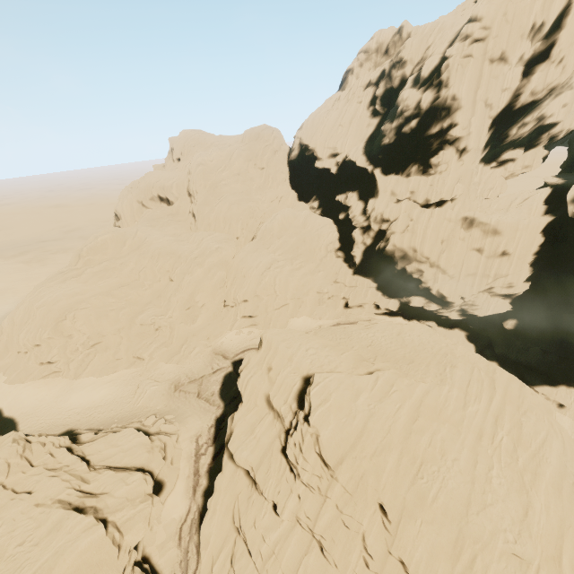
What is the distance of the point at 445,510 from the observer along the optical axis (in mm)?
16547

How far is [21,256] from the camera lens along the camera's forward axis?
6956cm

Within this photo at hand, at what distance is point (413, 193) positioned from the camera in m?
38.8

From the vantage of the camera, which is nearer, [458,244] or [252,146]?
[458,244]

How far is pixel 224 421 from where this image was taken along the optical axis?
31.5 m

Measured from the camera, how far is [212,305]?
4384 cm

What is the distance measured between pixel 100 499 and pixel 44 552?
10.3ft

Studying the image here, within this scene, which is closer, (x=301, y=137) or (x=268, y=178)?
(x=301, y=137)

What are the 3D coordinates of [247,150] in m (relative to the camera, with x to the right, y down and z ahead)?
(-8.07, -27.66, 58.03)

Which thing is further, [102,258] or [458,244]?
[102,258]

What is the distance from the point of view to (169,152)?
6694cm

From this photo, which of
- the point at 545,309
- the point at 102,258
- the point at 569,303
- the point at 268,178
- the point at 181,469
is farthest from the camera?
the point at 268,178

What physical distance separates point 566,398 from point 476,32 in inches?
1708

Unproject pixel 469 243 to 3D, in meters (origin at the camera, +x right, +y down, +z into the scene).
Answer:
(23.75, -5.66, 37.34)

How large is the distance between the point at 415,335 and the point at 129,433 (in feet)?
93.3

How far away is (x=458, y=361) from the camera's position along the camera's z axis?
25.7 metres

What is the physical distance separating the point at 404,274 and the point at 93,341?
4332 cm

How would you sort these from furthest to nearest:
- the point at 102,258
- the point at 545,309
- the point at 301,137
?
the point at 301,137, the point at 102,258, the point at 545,309

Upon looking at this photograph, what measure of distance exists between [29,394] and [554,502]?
5160 cm

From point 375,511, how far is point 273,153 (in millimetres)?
58577

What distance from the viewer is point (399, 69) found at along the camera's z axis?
138ft

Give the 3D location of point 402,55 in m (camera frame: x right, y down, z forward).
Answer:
(16.66, -33.52, 41.50)

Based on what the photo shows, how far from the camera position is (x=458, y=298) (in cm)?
3866
